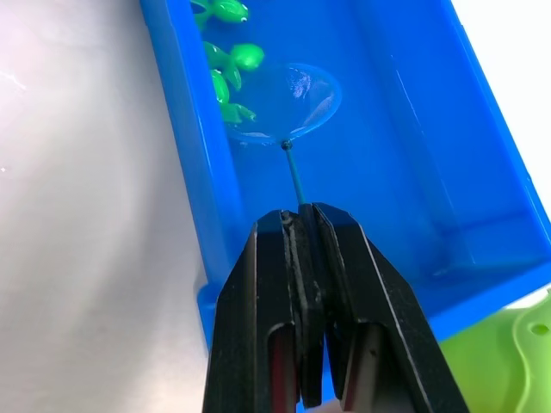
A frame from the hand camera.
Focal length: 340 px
Quick sanity check: the surface at 154,168 more than 400 millimetres out from the camera? Answer: No
Which of these is closer to the viewer: the surface at 337,300 or the surface at 229,61? Answer: The surface at 337,300 is closer.
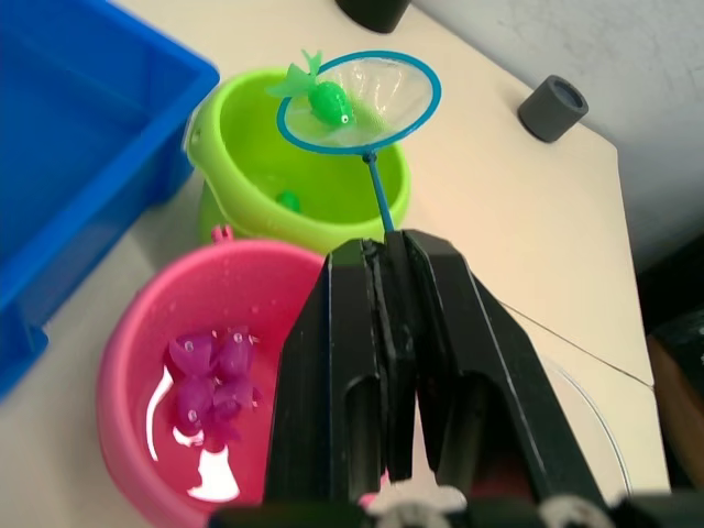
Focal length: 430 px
Quick sanity check: the surface at 224,330 more than 100 millimetres out from the camera? Answer: Yes
Which of these is closer to the viewer: the surface at 30,62 or the surface at 109,361? Answer: The surface at 109,361 is closer.
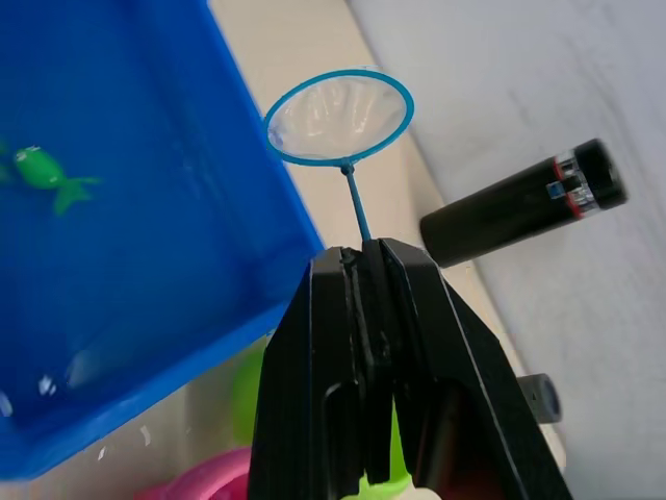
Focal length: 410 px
Quick sanity check: the surface at 28,200 more than 300 millimetres out from the camera? Answer: No
Which of these is closer to the viewer: the surface at 299,233 or the surface at 379,314? Answer: The surface at 379,314 is closer.
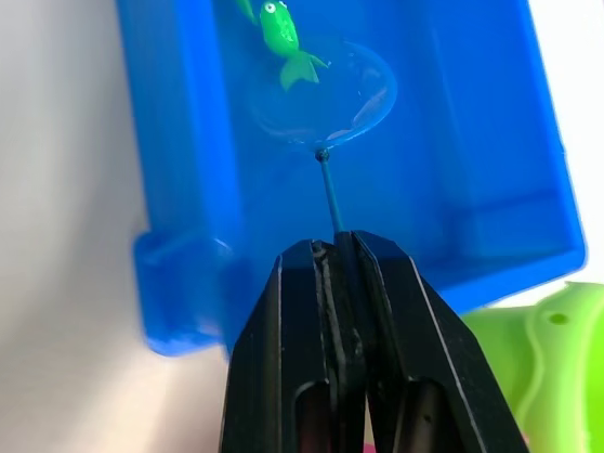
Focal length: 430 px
Quick sanity check: the surface at 116,443 more than 67 millimetres out from the camera? Answer: Yes
